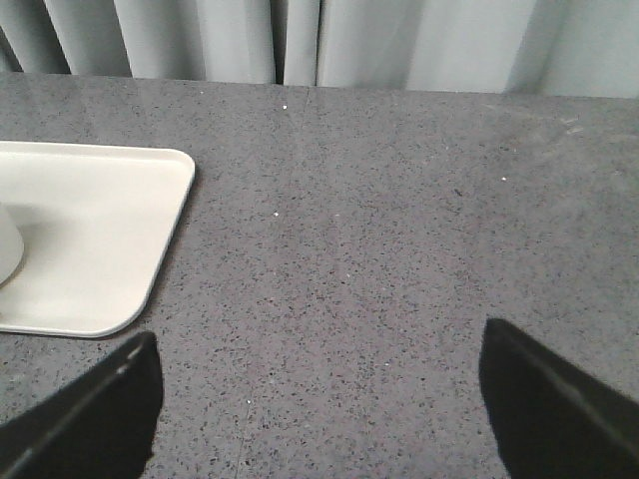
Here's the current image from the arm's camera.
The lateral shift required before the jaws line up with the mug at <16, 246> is 0.26 m left.
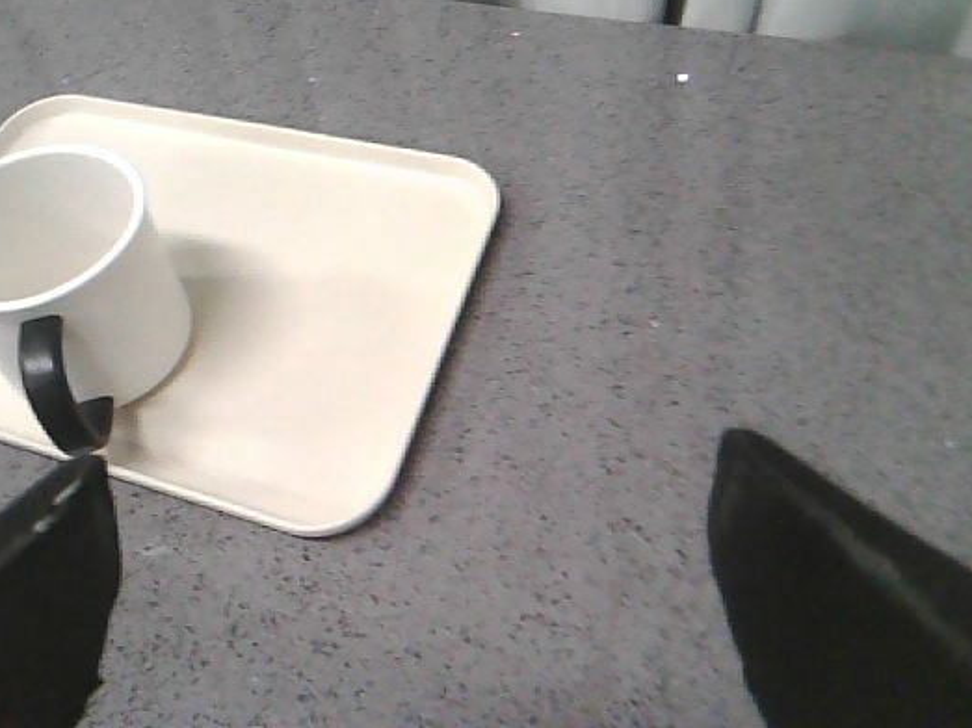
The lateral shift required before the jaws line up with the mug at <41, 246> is 0.18 m left.
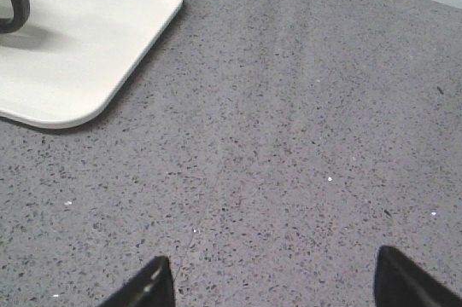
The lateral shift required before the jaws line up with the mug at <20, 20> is 0.19 m left.
